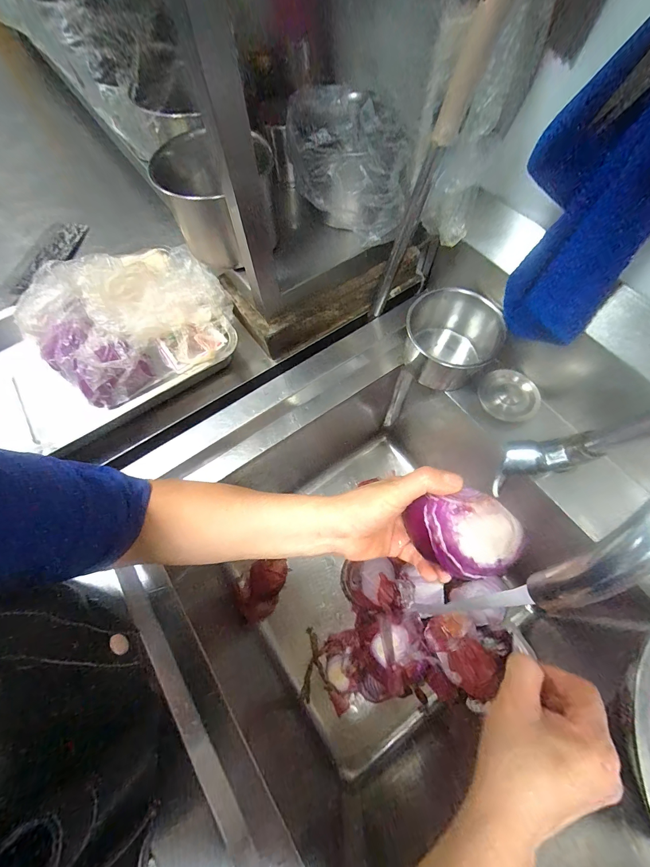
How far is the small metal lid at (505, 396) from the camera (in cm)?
48.1
